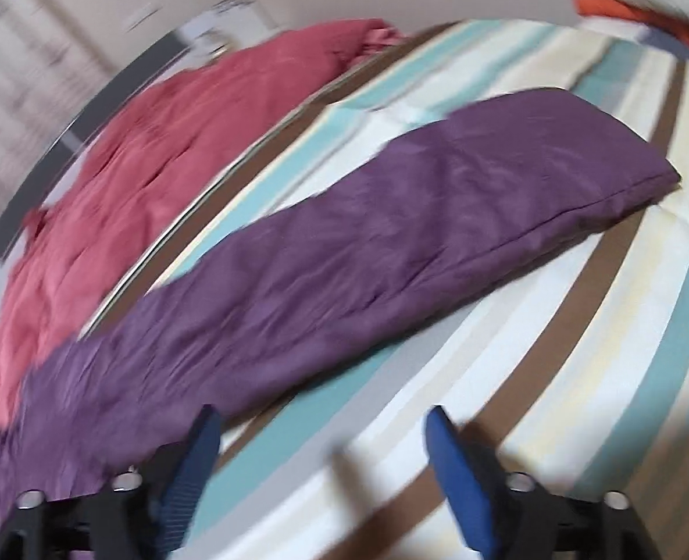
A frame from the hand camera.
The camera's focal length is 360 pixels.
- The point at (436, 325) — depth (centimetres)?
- Approximately 15.2 cm.
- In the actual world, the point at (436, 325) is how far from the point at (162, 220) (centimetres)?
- ~51.4 cm
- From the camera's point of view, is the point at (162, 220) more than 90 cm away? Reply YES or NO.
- NO
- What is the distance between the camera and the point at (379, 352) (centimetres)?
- Roughly 15.8 cm from the viewpoint.
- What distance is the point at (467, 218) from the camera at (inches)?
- Roughly 6.1 in from the viewpoint.
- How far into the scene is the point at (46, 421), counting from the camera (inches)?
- About 9.2 in from the camera.
